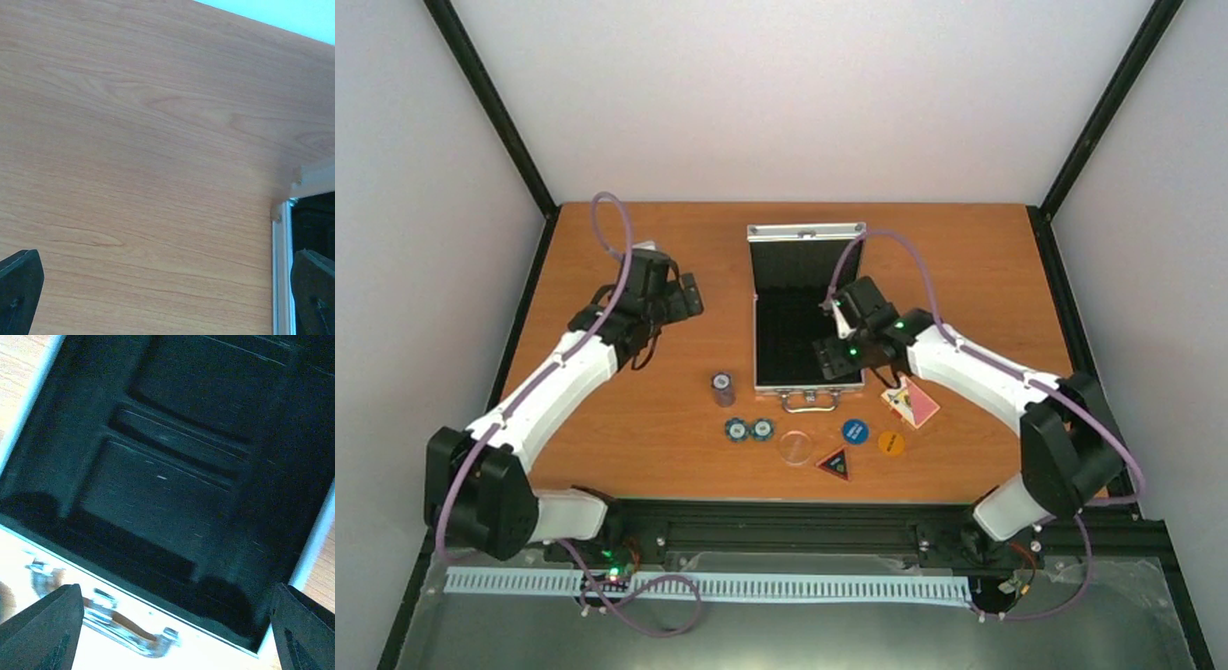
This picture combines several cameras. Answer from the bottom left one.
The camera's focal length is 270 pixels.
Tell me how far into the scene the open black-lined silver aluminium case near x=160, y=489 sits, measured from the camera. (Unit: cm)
19.3 centimetres
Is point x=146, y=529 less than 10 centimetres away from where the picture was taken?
No
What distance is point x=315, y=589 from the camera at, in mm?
179 millimetres
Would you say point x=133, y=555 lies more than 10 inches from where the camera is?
No
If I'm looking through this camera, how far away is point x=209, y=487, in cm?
18.7 centimetres
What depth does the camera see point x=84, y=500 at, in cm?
19.9 centimetres
